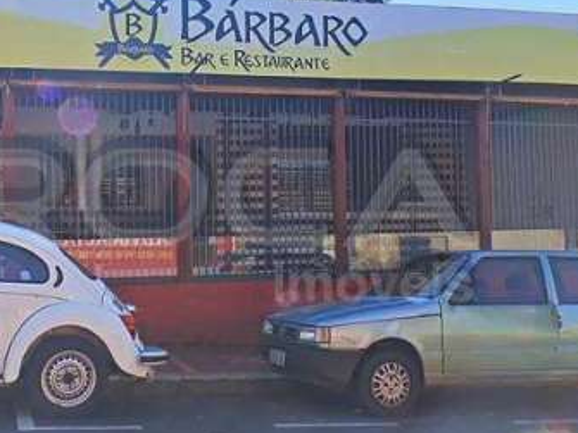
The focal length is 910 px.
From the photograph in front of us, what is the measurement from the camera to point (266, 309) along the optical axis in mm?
12540

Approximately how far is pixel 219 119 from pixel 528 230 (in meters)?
5.07

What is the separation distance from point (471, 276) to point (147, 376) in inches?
129

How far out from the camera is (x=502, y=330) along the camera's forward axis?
29.0 ft

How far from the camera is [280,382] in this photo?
9.93 meters

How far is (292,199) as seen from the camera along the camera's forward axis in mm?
12959

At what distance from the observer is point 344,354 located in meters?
8.30

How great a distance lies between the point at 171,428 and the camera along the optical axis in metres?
7.65

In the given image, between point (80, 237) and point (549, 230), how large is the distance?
23.4 ft

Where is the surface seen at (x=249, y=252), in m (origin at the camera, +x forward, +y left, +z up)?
(12.69, 0.56, -0.51)

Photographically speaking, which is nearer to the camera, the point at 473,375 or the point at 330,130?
the point at 473,375

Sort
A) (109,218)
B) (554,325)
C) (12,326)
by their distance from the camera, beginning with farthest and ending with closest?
(109,218) → (554,325) → (12,326)

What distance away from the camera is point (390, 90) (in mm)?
13344

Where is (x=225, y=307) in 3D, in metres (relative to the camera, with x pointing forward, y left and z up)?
(12.35, 0.87, -1.25)

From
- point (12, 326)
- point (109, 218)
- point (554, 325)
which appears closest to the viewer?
point (12, 326)

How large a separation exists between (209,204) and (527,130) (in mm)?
5120

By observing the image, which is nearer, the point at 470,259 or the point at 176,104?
the point at 470,259

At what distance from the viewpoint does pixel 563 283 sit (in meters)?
9.27

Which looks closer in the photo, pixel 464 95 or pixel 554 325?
pixel 554 325

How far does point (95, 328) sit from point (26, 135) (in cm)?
480

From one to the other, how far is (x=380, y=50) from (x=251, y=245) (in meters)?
3.33

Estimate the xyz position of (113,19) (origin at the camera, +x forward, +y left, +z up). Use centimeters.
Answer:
(1183, 232, 260)

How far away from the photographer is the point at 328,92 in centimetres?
1299
